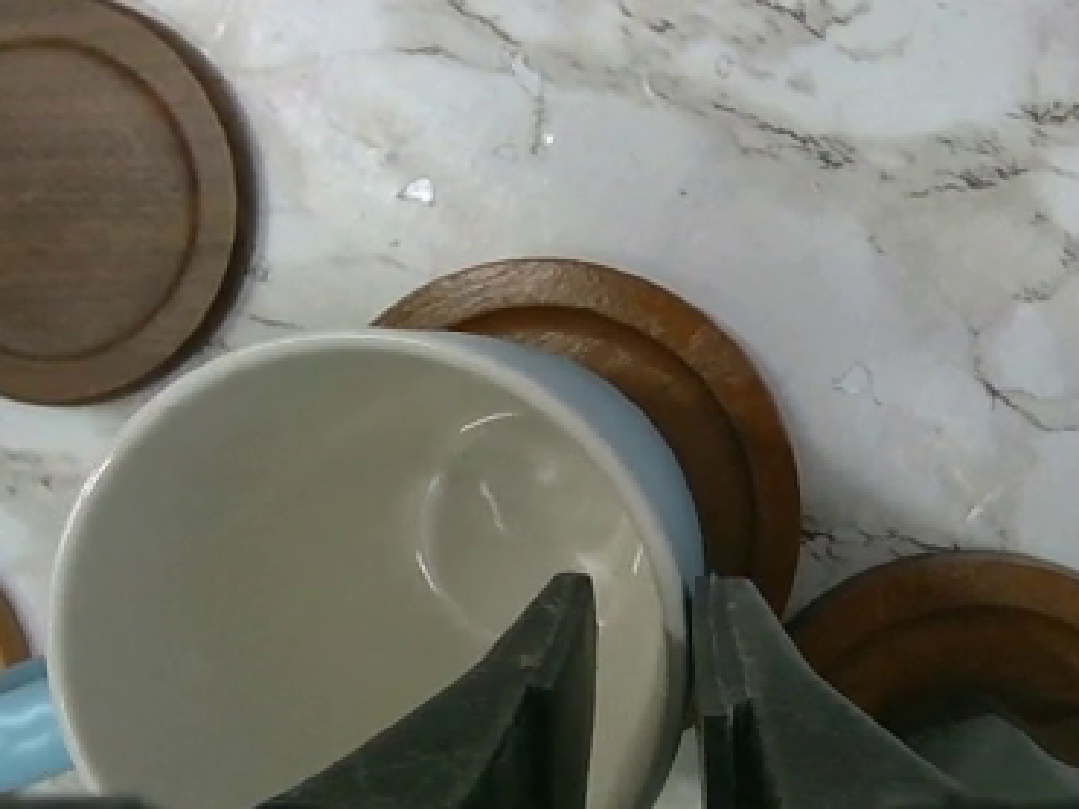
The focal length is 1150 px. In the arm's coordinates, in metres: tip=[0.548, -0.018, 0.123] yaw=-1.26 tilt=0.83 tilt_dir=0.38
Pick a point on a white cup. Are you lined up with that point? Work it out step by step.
White cup: pixel (327, 519)
Going straight down, the gripper lands at: (645, 594)
Offset right in the image ≈ -0.060 m
Offset up in the image ≈ 0.004 m
Image right, in the arm's axes = (cos(yaw), sin(yaw)) = (cos(-1.26), sin(-1.26)) = (0.306, -0.952)
Image up, in the arm's axes = (-sin(yaw), cos(yaw)) = (0.952, 0.306)
Move = offset right · image right + offset up · image up = -0.060 · (0.306, -0.952) + 0.004 · (0.952, 0.306) = (-0.015, 0.058) m
Target = tip + move = (0.548, -0.018) + (-0.015, 0.058) = (0.533, 0.040) m
Length of the move = √((-0.015)² + 0.058²) = 0.060 m
Lined up (within 0.02 m)? 0.060 ≥ 0.02, so no
